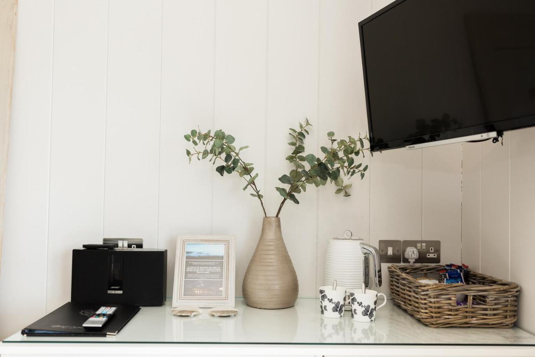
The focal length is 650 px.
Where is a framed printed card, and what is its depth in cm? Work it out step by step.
Location: (204, 270)
Edges: (199, 306), (210, 235)
Span in the image = √((210 - 199)² + (306 - 235)²) = 72 px
True span ≈ 23.9 cm
Depth = focal length · true span / span in the image = 650 · 23.9 / 72 = 215.8 cm
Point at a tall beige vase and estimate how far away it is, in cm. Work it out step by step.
Location: (270, 270)
Edges: (270, 308), (271, 217)
Span in the image = √((271 - 270)² + (308 - 217)²) = 91 px
True span ≈ 30.0 cm
Depth = focal length · true span / span in the image = 650 · 30.0 / 91 = 214.3 cm
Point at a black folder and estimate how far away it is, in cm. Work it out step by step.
Location: (76, 318)
Edges: (21, 331), (136, 313)
Span in the image = √((136 - 21)² + (331 - 313)²) = 116 px
True span ≈ 34.2 cm
Depth = focal length · true span / span in the image = 650 · 34.2 / 116 = 191.6 cm
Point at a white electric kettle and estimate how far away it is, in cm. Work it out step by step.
Location: (351, 262)
Edges: (327, 248), (382, 280)
Span in the image = √((382 - 327)² + (280 - 248)²) = 64 px
True span ≈ 21.3 cm
Depth = focal length · true span / span in the image = 650 · 21.3 / 64 = 216.3 cm
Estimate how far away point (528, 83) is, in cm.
164.6
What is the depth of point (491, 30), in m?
1.722
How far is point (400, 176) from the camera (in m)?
2.337
